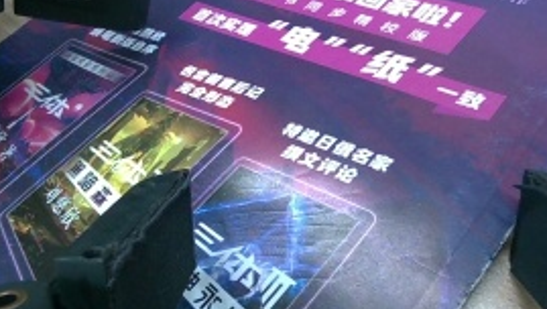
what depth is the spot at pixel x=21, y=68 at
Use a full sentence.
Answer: Looking through the camera, the spot at pixel x=21, y=68 is about 0.170 m away.
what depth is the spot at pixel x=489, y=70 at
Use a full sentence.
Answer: Looking through the camera, the spot at pixel x=489, y=70 is about 0.120 m away.
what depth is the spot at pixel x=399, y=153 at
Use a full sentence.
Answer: Looking through the camera, the spot at pixel x=399, y=153 is about 0.112 m away.
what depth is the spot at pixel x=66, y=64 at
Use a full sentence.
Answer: Looking through the camera, the spot at pixel x=66, y=64 is about 0.166 m away.
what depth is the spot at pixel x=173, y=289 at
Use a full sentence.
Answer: Looking through the camera, the spot at pixel x=173, y=289 is about 0.084 m away.
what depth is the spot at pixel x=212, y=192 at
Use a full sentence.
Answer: Looking through the camera, the spot at pixel x=212, y=192 is about 0.120 m away.
